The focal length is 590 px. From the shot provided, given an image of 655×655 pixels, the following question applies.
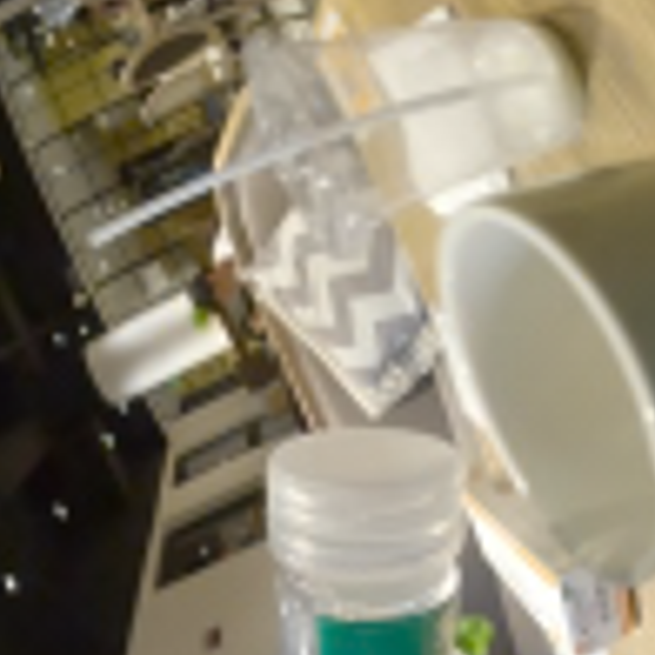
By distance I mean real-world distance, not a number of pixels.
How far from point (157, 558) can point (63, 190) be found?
409.1 cm

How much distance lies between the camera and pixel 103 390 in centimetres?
516.4

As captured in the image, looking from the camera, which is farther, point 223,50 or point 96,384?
point 96,384

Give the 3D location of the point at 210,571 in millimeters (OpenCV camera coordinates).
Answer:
(-786, 1542, 3511)

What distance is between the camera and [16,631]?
2887 millimetres

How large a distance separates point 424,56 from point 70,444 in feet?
18.16

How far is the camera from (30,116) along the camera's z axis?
5640mm

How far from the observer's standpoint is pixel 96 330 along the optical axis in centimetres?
592.0

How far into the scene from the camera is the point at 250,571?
127.98 inches

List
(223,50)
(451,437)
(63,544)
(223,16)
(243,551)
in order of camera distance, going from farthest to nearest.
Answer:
1. (63,544)
2. (243,551)
3. (223,50)
4. (223,16)
5. (451,437)

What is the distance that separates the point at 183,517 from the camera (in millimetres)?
4678

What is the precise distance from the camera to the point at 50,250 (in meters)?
5.65

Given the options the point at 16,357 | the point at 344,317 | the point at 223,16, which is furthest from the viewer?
the point at 16,357

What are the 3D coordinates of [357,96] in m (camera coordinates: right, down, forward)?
(0.008, -0.075, 0.177)

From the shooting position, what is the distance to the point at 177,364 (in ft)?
17.04

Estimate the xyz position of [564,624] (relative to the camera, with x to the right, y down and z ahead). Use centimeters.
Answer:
(14.3, 17.2, 29.6)

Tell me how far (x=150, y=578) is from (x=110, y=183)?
412.4cm

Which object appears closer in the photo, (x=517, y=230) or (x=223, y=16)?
(x=517, y=230)

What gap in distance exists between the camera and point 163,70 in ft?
8.58

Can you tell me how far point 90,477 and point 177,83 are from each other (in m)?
3.57

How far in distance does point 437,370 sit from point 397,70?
1173 millimetres

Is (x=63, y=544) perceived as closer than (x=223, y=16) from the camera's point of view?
No

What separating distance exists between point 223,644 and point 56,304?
14.194 feet
